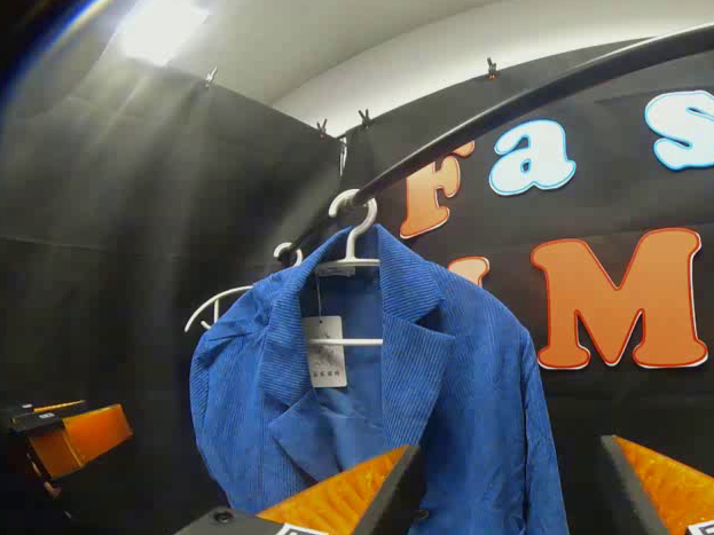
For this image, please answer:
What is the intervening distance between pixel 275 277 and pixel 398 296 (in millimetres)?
186

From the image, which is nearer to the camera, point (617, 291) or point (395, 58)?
point (617, 291)

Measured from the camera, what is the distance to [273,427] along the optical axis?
1.293 ft

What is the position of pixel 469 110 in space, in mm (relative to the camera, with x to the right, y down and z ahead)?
(320, -589, 1065)

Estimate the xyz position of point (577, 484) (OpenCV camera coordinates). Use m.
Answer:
(0.460, 0.592, 0.606)

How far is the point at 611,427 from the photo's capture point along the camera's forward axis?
0.58 meters

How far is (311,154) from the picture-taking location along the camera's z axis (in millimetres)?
1405

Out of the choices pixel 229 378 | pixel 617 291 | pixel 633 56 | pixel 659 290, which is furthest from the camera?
pixel 617 291

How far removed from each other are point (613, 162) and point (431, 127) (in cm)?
66.7

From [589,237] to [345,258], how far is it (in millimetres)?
579

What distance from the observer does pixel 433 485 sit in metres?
0.38

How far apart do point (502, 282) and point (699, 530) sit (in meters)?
0.88

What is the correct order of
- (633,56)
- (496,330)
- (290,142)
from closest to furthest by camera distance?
(633,56) < (496,330) < (290,142)

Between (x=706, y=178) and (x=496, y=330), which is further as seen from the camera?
(x=706, y=178)

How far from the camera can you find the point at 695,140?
50.7cm

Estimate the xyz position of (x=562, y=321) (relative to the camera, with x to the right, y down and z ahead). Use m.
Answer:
(0.455, 0.139, 0.719)

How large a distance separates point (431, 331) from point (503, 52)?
4.517ft

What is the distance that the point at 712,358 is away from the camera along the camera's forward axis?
1.425 ft

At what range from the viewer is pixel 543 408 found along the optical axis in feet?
1.11

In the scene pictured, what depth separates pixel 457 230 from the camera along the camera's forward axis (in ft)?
3.29

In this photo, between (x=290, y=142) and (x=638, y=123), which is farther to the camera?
(x=290, y=142)

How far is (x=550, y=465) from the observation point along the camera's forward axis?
0.32 m

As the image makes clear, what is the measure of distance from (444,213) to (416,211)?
117 millimetres
